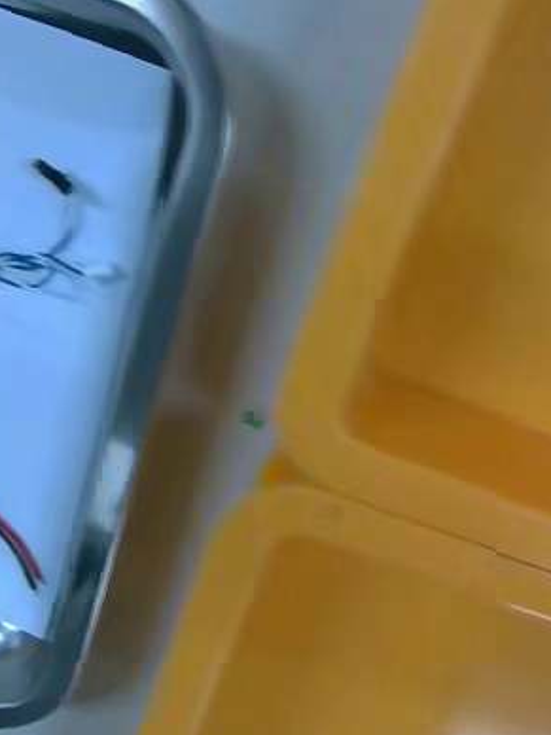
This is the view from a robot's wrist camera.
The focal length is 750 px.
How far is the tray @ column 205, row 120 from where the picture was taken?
About 21.1cm.

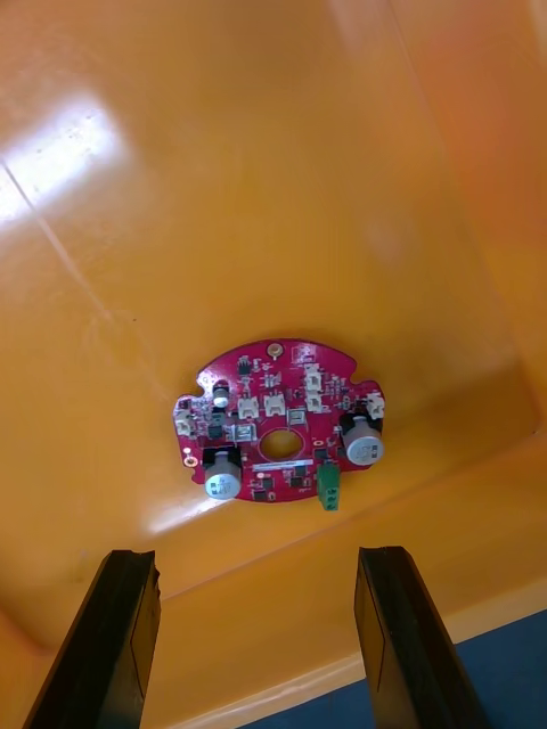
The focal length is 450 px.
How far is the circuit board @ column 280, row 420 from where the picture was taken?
About 19.4cm.

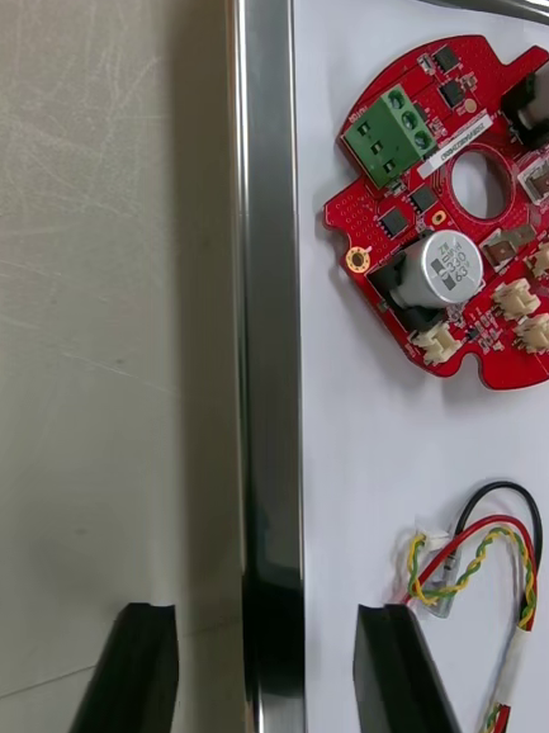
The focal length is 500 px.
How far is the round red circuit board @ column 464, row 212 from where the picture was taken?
About 13.4cm.

